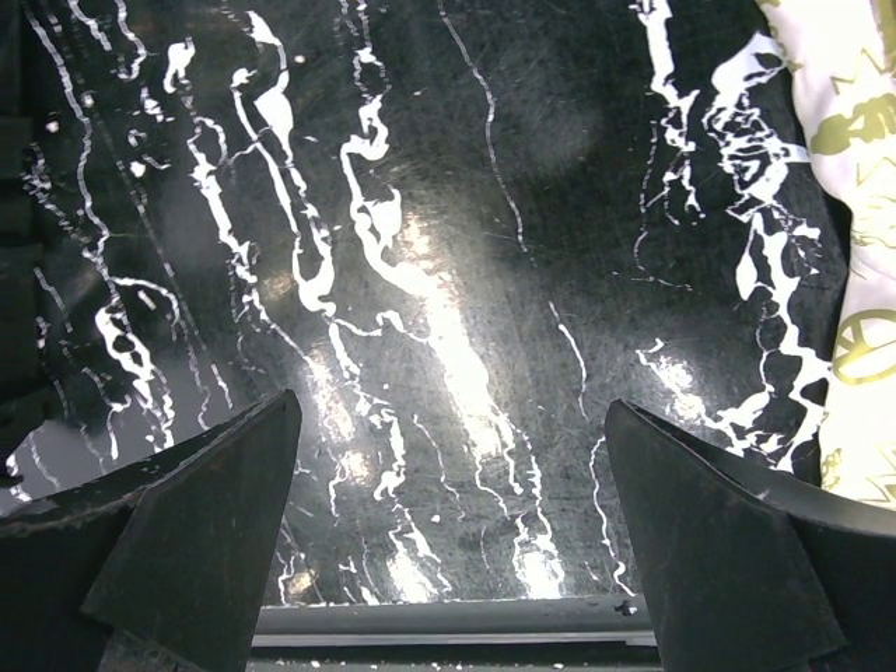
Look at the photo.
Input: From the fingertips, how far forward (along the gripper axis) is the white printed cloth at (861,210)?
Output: 4.2 cm.
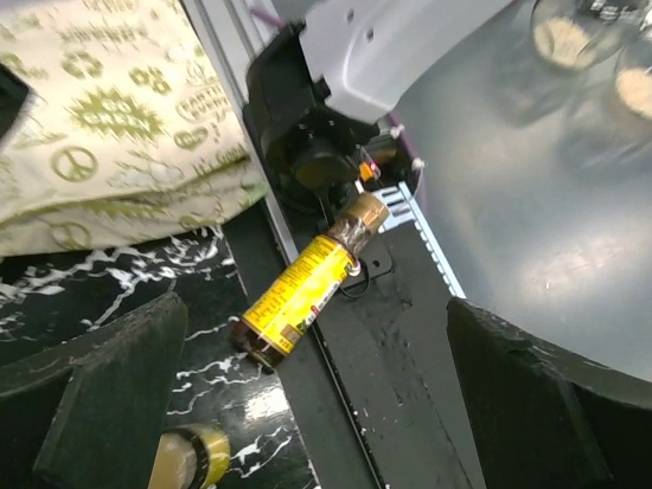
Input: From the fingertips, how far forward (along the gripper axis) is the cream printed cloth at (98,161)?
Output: 20.4 cm.
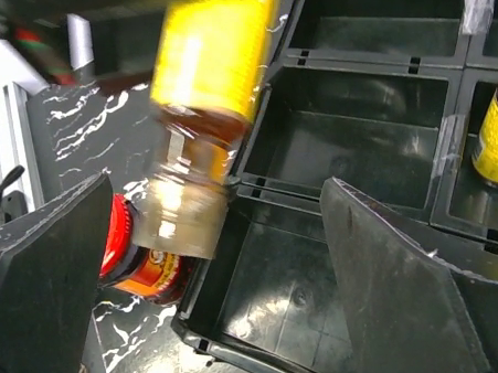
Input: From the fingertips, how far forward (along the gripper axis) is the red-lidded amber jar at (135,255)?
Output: 5.0 cm.
